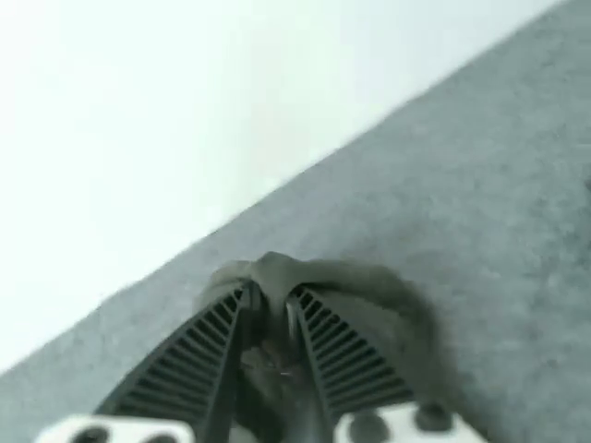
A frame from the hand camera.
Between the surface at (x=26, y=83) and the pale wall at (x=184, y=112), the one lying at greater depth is the pale wall at (x=184, y=112).
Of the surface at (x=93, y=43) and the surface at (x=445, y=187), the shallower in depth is the surface at (x=93, y=43).
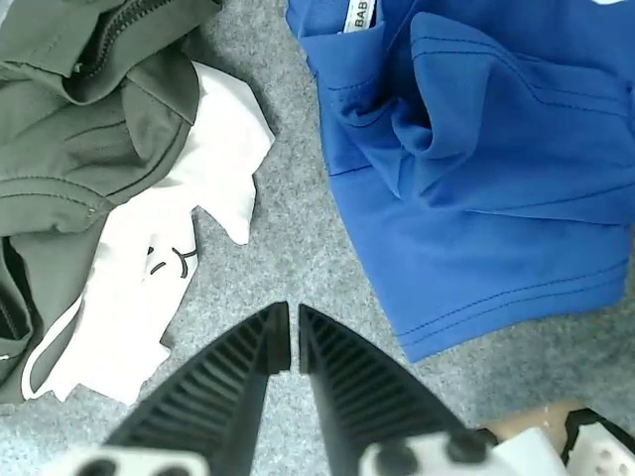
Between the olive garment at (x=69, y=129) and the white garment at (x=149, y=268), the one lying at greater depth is the white garment.
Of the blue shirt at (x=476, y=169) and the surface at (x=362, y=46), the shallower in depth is the surface at (x=362, y=46).
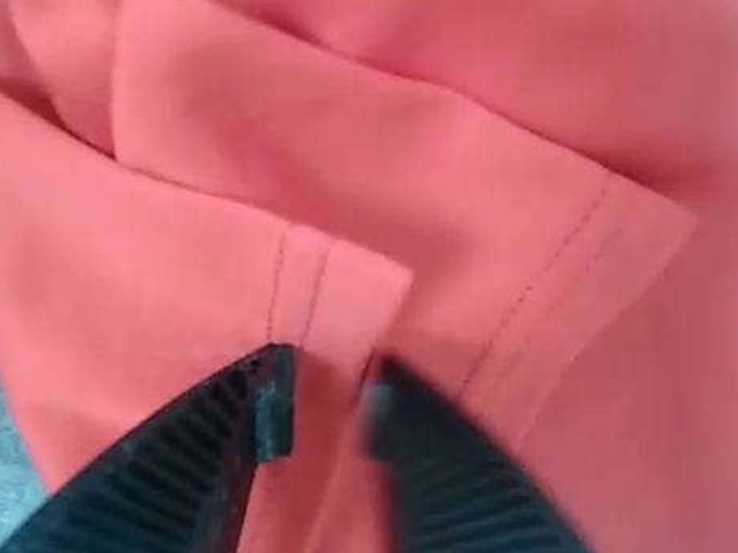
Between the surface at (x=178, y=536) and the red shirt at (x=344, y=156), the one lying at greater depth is the red shirt at (x=344, y=156).
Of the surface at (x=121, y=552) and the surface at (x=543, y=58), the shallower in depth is the surface at (x=121, y=552).
